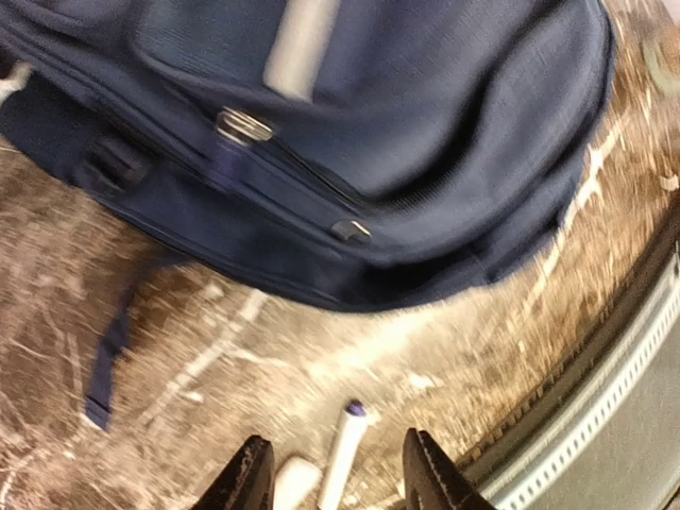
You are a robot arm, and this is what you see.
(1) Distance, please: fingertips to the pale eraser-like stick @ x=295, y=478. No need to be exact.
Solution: 0.16 meters
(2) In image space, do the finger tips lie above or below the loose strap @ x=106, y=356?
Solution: below
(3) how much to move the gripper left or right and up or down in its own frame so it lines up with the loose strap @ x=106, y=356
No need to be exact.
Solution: left: 0.15 meters, down: 0.05 meters
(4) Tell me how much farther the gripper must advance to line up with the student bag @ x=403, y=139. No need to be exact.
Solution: 0.09 meters
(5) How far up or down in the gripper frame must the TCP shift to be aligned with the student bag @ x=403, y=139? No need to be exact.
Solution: up: 0.07 meters
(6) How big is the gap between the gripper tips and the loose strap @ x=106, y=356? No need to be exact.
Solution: 0.18 meters
